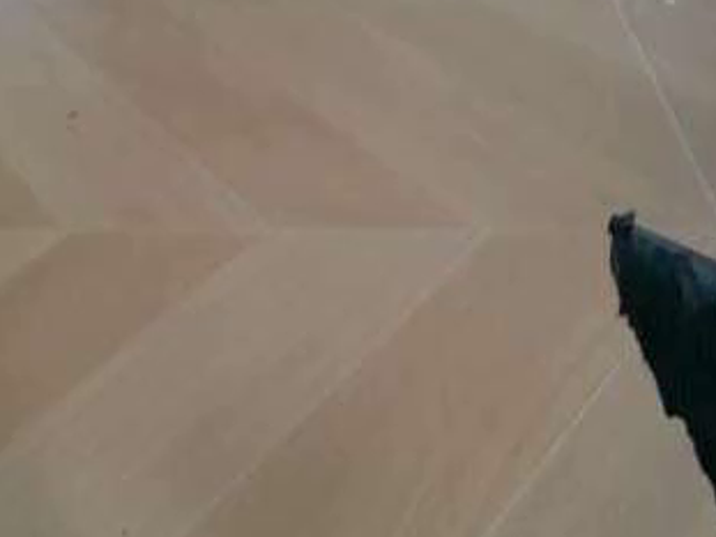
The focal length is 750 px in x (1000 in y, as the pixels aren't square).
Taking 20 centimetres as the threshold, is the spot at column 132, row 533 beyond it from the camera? yes
